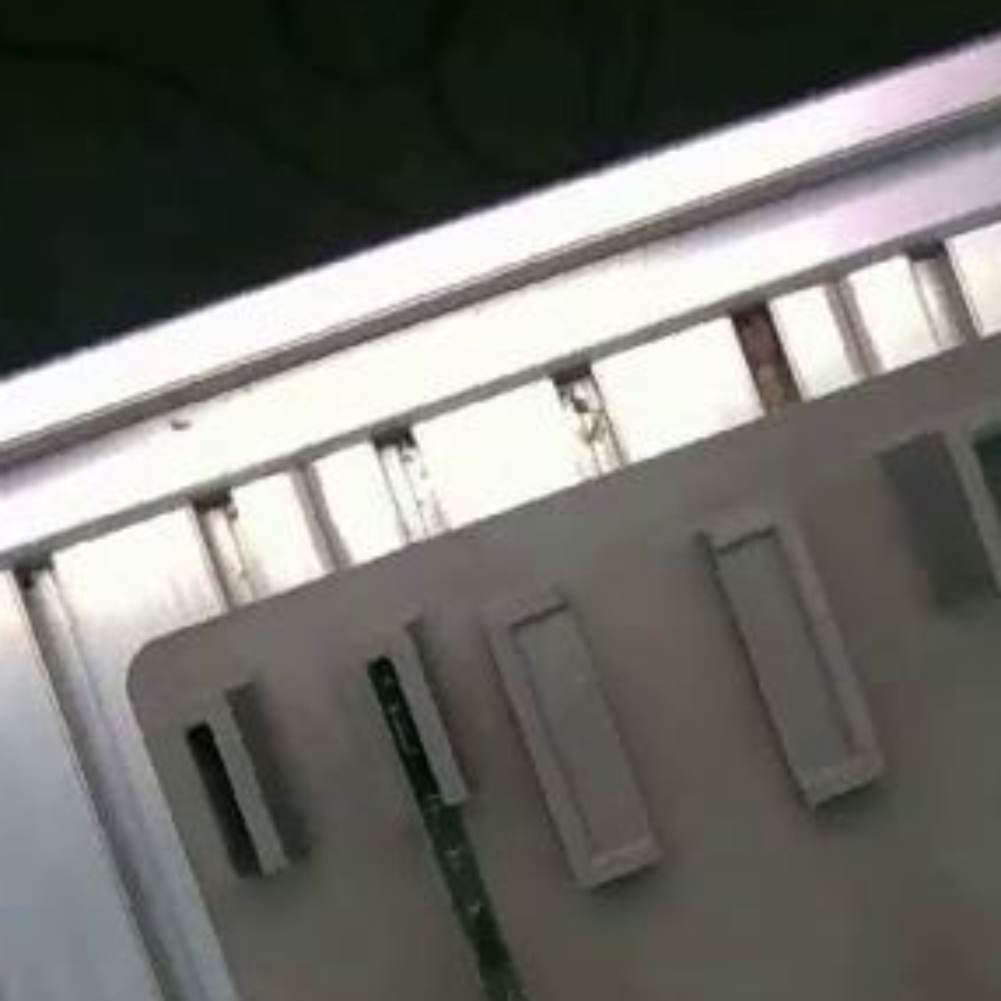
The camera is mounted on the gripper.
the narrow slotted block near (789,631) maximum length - 57 millimeters
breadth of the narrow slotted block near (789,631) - 18 millimeters
